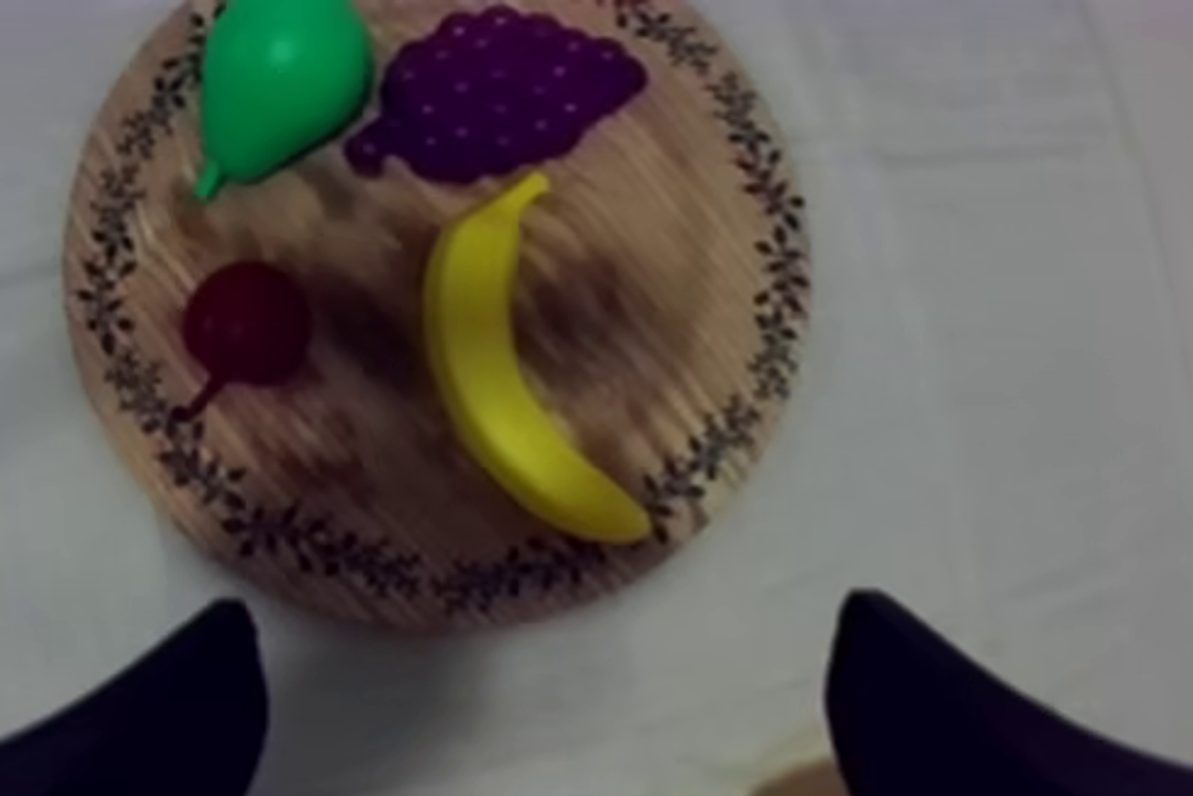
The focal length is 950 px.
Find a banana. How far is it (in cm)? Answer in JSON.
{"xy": [510, 434], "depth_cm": 33.3}
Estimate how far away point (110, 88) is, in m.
0.33
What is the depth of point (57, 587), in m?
0.33
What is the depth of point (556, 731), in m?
0.37
